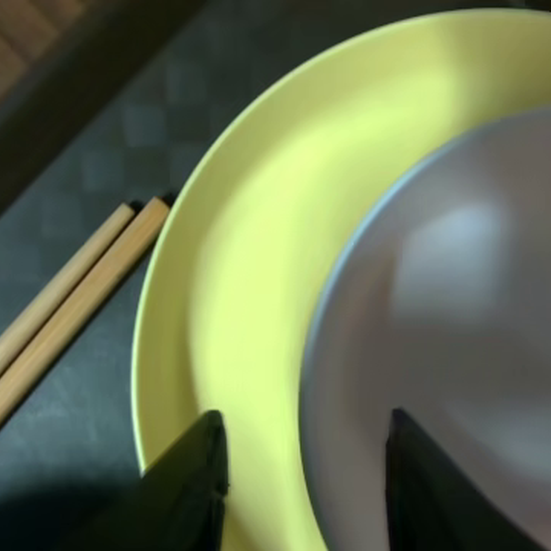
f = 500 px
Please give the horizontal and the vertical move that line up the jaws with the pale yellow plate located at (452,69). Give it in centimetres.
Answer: Slide 4.2cm right and 6.5cm up.
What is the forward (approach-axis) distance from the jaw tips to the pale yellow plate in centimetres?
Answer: Roughly 7.9cm ahead of the tips.
